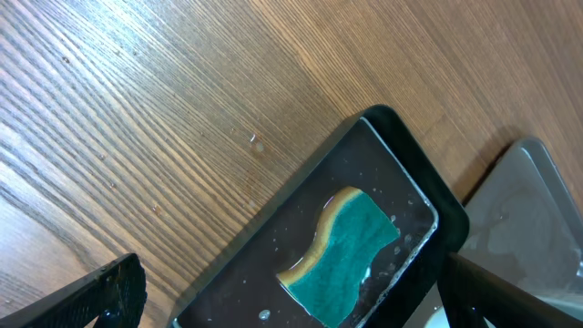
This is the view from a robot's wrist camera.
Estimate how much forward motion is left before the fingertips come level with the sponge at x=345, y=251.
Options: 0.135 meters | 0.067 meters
0.135 meters
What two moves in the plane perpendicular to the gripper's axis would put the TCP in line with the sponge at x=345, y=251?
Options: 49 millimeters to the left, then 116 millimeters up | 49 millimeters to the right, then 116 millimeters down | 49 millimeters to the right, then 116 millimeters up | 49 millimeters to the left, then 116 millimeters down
49 millimeters to the right, then 116 millimeters down
